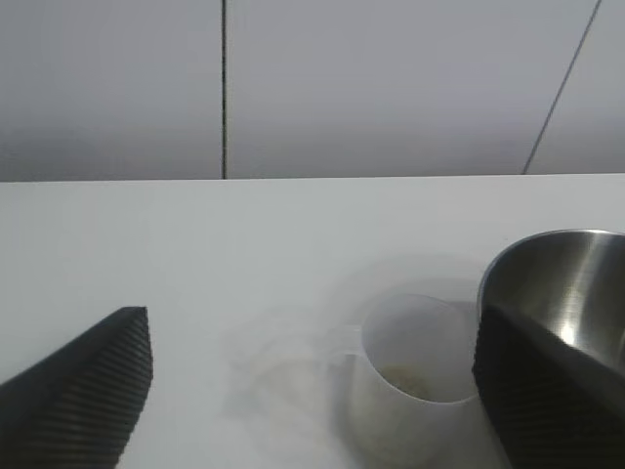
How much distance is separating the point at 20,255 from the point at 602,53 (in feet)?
1.970

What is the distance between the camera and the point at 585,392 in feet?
0.267

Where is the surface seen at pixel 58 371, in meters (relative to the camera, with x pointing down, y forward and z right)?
(0.026, 0.089, -0.046)

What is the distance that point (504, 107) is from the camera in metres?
0.584

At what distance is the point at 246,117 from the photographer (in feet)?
1.771

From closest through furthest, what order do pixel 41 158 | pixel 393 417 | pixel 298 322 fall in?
1. pixel 393 417
2. pixel 298 322
3. pixel 41 158

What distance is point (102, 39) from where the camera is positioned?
46.4 cm

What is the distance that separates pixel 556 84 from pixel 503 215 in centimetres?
20.0

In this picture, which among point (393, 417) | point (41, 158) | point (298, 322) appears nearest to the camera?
point (393, 417)

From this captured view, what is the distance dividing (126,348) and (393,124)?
504 mm

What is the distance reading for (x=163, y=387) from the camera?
0.314 meters

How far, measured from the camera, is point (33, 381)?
85 millimetres

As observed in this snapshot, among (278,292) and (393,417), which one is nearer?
(393,417)

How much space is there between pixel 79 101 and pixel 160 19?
0.119 metres

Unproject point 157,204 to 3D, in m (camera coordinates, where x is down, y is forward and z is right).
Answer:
(-0.016, 0.446, -0.143)

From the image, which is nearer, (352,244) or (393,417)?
(393,417)

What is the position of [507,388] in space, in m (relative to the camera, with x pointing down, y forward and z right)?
(0.035, 0.107, 0.039)

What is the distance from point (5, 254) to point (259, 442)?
0.813 feet

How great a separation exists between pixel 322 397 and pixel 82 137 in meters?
0.377

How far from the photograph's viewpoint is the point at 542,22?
1.715 ft

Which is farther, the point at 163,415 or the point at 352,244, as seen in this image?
the point at 352,244

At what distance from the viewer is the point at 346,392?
325mm

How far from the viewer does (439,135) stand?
1.954 feet
